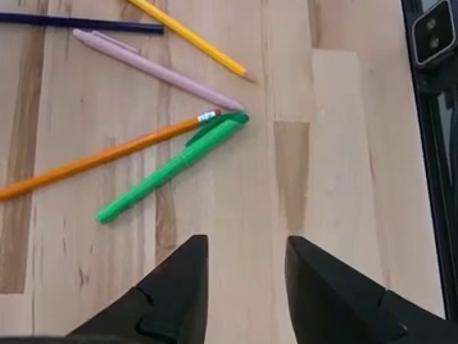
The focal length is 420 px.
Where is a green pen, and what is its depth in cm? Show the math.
Pixel: (220, 127)
Edge pixels: (96, 218), (240, 113)
Apparent size = √((240 - 96)² + (218 - 113)²) = 178 px
Actual size ≈ 13.6 cm
Distance from the camera = focal length · actual size / apparent size = 420 · 13.6 / 178 = 32.1 cm
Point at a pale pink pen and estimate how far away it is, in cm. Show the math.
Pixel: (98, 40)
Edge pixels: (75, 30), (244, 108)
Apparent size = √((244 - 75)² + (108 - 30)²) = 186 px
Actual size ≈ 14.8 cm
Distance from the camera = focal length · actual size / apparent size = 420 · 14.8 / 186 = 33.4 cm
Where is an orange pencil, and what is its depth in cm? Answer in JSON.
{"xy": [3, 194], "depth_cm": 29.2}
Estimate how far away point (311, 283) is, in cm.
8.6
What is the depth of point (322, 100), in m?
0.36
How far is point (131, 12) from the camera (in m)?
0.35
